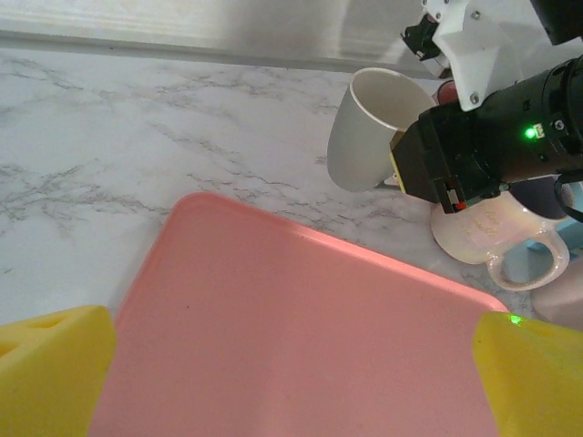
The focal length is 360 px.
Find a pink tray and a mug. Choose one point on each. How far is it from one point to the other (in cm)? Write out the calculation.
Pink tray: pixel (264, 327), depth: about 32.3 cm
Mug: pixel (383, 102), depth: about 33.3 cm
Difference in the image plane: about 23.5 cm
Depth difference = 33.3 - 32.3 = 1.0 cm
Total distance = sqrt(difference in the image plane^2 + depth difference^2) = sqrt(23.5^2 + 1.0^2) = 23.5 cm
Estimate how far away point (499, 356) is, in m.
0.084
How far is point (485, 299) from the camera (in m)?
0.392
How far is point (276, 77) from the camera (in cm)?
49.8
